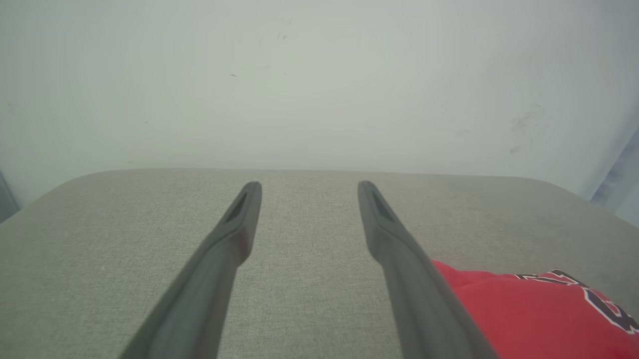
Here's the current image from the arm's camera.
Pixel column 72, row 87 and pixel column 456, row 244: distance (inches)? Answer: 32.1 in
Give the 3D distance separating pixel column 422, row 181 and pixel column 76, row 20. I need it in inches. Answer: 30.8 in
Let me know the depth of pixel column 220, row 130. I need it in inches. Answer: 23.9 in
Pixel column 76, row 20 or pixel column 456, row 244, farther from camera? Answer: Pixel column 76, row 20
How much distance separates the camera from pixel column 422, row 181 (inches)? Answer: 19.5 in
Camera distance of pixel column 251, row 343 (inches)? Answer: 7.7 in
